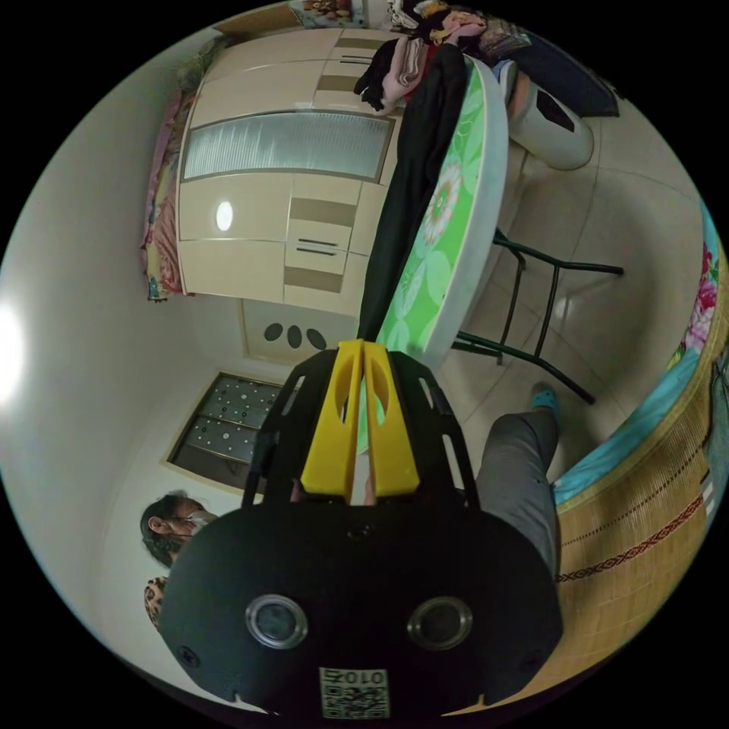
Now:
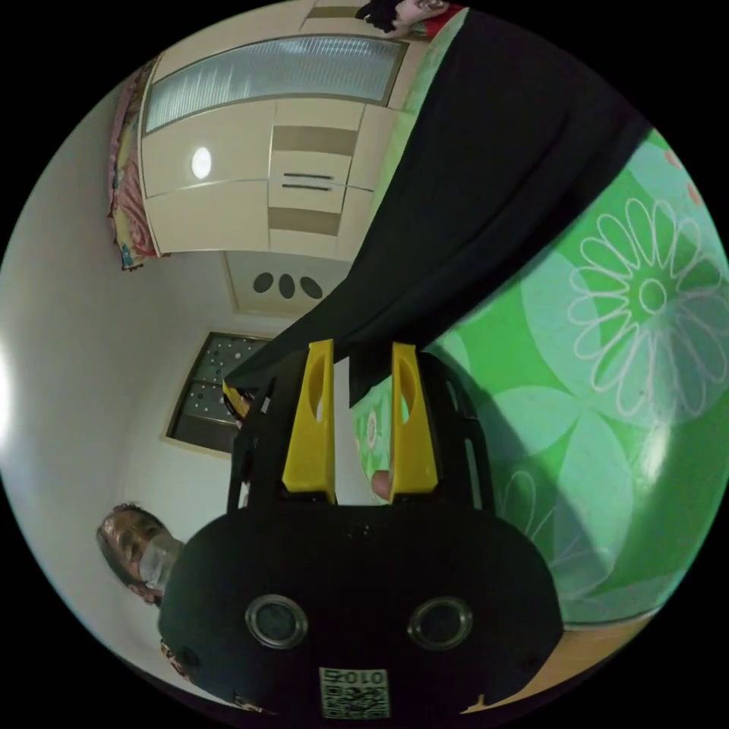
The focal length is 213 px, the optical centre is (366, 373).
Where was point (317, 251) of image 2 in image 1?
[323, 306]
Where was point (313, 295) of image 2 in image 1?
[317, 345]
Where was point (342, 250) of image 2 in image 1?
[343, 305]
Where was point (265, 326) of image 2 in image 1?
[271, 372]
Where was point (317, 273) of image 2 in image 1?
[322, 326]
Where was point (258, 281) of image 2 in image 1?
[269, 330]
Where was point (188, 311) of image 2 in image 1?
[201, 350]
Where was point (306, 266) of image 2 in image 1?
[313, 319]
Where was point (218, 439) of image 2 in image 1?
[215, 470]
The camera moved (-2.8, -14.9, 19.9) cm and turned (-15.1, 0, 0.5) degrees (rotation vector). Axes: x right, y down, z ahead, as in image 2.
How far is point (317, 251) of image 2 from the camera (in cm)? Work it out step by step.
Same point in image 1: (323, 306)
Lens distortion: too large to triangulate
Depth by eye ~ 135.3 cm
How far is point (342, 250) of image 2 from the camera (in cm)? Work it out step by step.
Same point in image 1: (343, 305)
Lens distortion: too large to triangulate
Depth by eye ~ 135.2 cm
